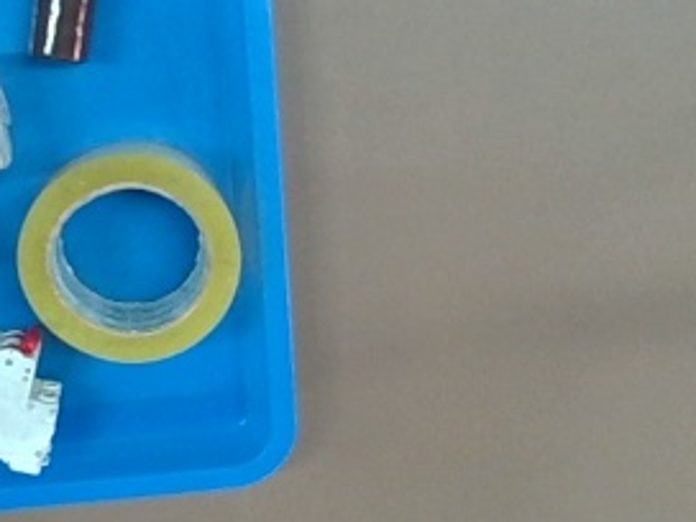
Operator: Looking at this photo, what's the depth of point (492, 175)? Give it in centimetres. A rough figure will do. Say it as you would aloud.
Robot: Fifty-seven centimetres.
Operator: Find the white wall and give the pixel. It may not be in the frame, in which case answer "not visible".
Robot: not visible
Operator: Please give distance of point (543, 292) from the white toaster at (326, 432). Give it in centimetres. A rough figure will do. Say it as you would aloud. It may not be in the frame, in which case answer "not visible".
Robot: not visible
